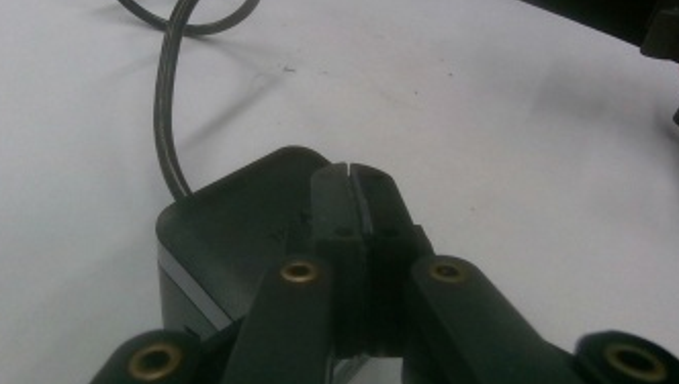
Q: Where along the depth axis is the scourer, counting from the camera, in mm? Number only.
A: No scourer in this image
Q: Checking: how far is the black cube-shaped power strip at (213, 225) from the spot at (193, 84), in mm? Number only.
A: 162
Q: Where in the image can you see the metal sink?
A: Can't see any metal sink
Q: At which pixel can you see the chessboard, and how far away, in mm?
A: Not in frame
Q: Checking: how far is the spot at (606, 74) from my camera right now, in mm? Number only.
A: 401
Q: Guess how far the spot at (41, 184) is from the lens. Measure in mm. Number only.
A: 178
